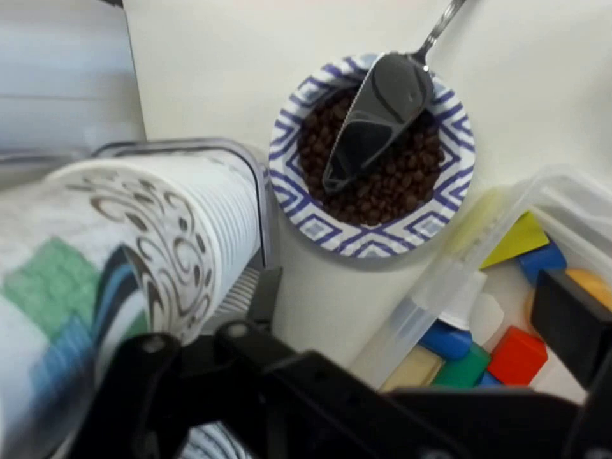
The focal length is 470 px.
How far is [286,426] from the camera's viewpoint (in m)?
0.098

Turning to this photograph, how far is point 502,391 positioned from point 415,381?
339mm

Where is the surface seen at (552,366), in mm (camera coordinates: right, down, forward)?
(219, 121, 409)

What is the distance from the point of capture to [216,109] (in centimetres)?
37.6

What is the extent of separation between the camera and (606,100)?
35.5cm

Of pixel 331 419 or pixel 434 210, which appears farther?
pixel 434 210

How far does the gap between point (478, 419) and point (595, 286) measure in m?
0.355

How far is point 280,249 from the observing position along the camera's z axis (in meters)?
0.403

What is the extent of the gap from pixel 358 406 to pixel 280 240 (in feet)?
1.052

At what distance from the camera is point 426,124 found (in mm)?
352

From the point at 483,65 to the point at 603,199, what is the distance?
14.5cm

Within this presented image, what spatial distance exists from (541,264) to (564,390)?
5.11 inches

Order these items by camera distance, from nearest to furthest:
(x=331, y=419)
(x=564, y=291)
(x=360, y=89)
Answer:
(x=331, y=419) → (x=564, y=291) → (x=360, y=89)

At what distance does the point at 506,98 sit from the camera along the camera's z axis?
36.1cm

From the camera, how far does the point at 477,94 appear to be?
14.23 inches

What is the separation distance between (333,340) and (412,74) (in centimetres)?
23.3

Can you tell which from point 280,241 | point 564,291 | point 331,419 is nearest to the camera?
point 331,419

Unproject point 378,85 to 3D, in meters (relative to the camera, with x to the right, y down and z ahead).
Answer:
(0.051, -0.101, 0.326)

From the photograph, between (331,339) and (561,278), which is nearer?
(561,278)

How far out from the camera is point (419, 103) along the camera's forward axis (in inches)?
12.96

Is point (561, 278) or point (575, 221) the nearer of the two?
point (561, 278)

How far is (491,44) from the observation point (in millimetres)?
352

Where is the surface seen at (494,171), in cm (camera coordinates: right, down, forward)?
(15.2, -4.7, 37.4)
